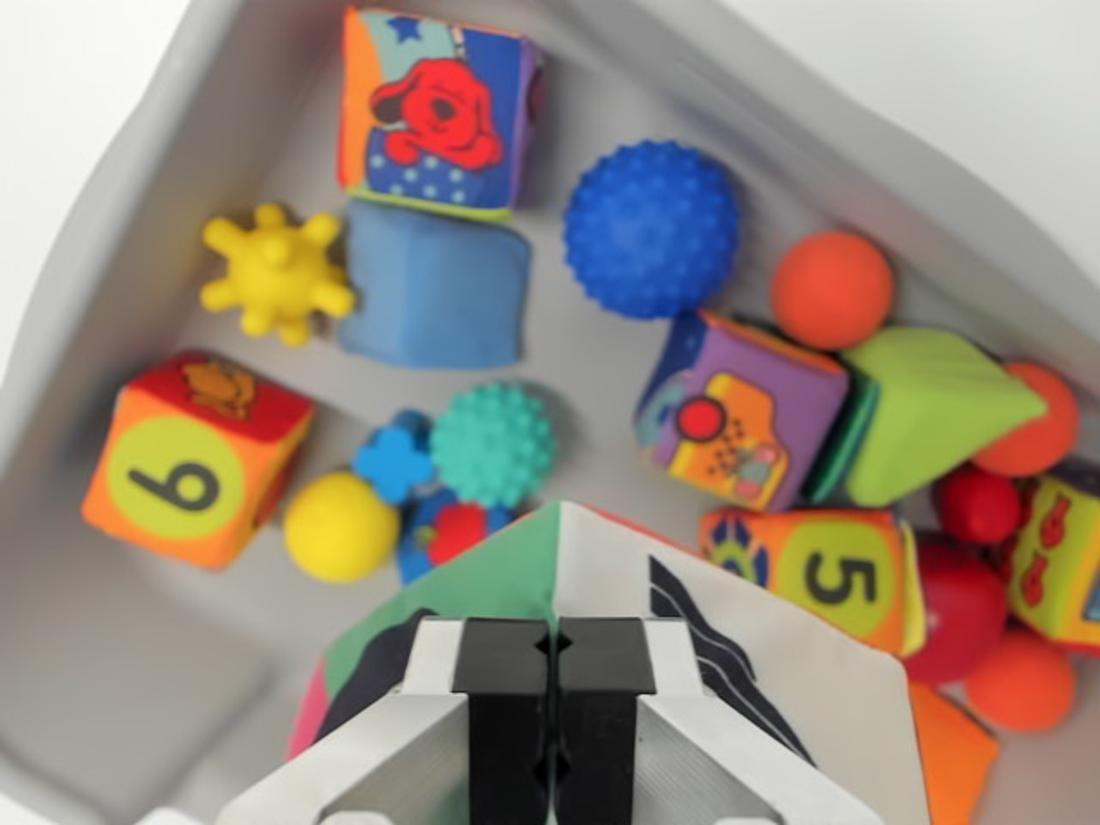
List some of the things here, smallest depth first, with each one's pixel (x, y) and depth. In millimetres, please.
colorful fabric block: [439, 116], 385 mm
blue spiky ball: [652, 227], 391 mm
lime green block: [942, 401], 414 mm
colorful fabric block: [738, 413], 415 mm
orange ball: [832, 291], 426 mm
yellow knobby toy: [279, 274], 427 mm
colorful fabric block: [855, 571], 435 mm
blue fabric block: [433, 291], 438 mm
orange ball: [1037, 446], 449 mm
teal spiky ball: [494, 446], 451 mm
yellow ball: [337, 528], 463 mm
red ball: [966, 607], 468 mm
colorful fabric block: [1051, 566], 468 mm
blue knobby toy: [396, 459], 470 mm
red ball: [975, 506], 474 mm
orange ball: [1026, 683], 499 mm
gray plastic bin: [133, 681], 501 mm

